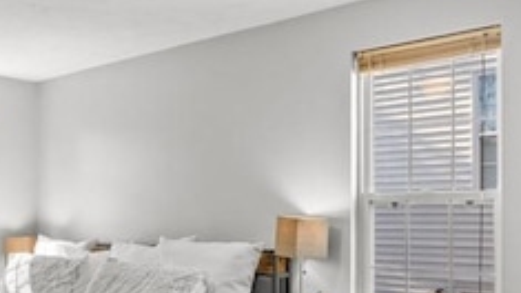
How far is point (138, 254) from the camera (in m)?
4.434
